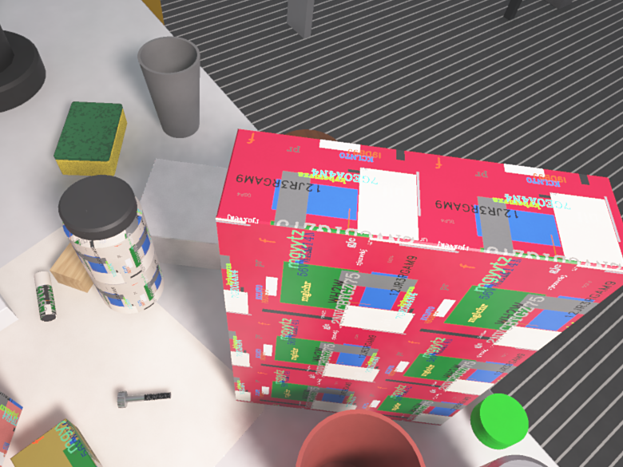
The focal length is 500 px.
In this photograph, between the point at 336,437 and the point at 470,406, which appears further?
the point at 470,406

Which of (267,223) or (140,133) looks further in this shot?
(140,133)

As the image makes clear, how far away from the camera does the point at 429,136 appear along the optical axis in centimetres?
183.1

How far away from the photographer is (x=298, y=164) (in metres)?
0.236

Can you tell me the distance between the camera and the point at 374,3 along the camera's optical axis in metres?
2.294

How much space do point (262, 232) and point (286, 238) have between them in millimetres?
11

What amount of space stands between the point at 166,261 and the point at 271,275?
0.975 feet

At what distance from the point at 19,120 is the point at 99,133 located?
0.128 m

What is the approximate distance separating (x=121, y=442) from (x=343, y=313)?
26.6 cm

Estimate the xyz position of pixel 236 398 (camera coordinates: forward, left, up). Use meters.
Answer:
(0.444, 0.068, -0.149)

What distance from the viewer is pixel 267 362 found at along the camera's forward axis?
35.9cm

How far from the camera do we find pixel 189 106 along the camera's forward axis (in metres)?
0.586

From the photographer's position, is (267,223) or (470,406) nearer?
(267,223)

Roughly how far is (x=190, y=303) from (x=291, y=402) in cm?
14.5

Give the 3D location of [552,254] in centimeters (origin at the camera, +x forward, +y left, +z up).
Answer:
(22.1, -10.7, -0.9)

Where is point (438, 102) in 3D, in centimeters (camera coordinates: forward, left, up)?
(194.5, -49.8, 51.2)

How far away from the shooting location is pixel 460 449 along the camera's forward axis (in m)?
0.446

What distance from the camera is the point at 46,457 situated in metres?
0.379

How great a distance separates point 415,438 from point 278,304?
249 mm

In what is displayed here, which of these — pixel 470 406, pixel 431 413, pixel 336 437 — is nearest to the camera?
pixel 336 437

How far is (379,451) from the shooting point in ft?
1.249

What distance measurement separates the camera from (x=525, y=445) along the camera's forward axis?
0.453 metres

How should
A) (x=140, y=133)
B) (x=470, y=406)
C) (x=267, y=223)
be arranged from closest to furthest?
1. (x=267, y=223)
2. (x=470, y=406)
3. (x=140, y=133)
